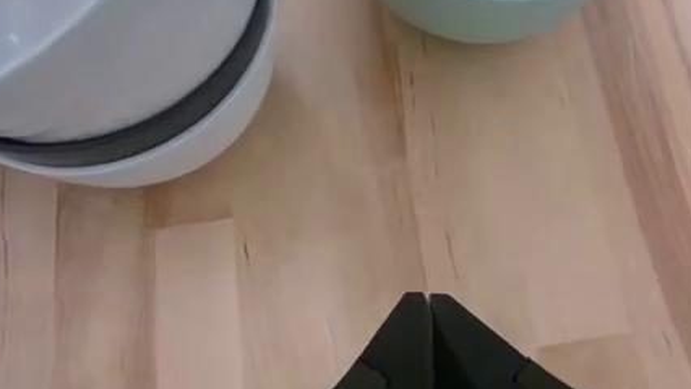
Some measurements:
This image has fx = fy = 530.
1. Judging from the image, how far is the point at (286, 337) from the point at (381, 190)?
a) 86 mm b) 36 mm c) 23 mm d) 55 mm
a
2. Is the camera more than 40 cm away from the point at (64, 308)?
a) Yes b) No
b
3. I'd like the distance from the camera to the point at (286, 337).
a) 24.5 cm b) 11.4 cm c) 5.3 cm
a
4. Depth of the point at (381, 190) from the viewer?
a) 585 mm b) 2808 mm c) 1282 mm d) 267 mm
d
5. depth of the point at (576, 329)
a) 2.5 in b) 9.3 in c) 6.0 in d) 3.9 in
b
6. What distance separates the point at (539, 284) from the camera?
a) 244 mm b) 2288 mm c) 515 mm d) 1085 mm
a
